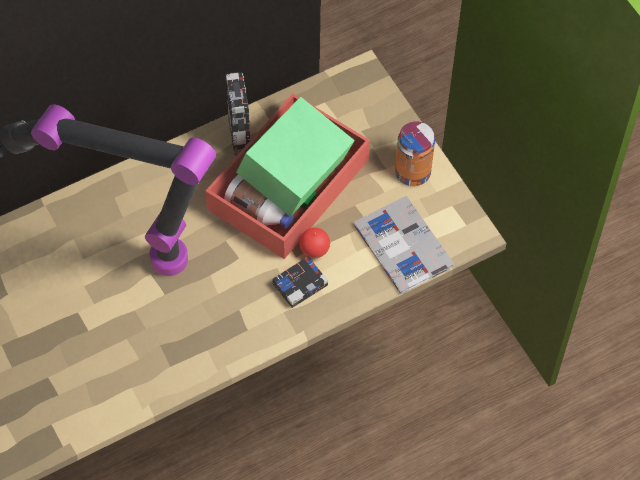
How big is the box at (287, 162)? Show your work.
True size ≈ 20.5 cm
Opposite edges: (261, 192), (328, 119)
Size in pixels = sqrt((328 - 261)^2 + (192 - 119)^2) = 99 px
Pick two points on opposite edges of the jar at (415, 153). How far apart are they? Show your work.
True size ≈ 7.4 cm
Opposite edges: (396, 152), (432, 155)
Size in pixels = sqrt((432 - 396)^2 + (155 - 152)^2) = 36 px
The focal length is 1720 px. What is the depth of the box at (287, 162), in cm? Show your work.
Depth = focal length * true size / size in pixels = 1720 * 20.5 / 99 = 356.2 cm
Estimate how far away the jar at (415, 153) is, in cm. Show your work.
Depth = focal length * true size / size in pixels = 1720 * 7.4 / 36 = 353.6 cm
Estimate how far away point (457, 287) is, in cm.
454.9
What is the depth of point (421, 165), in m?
3.535
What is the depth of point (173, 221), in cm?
331.0
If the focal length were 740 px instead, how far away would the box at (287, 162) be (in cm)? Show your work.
Depth = focal length * true size / size in pixels = 740 * 20.5 / 99 = 153.2 cm
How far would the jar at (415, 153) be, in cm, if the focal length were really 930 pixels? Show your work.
Depth = focal length * true size / size in pixels = 930 * 7.4 / 36 = 191.2 cm
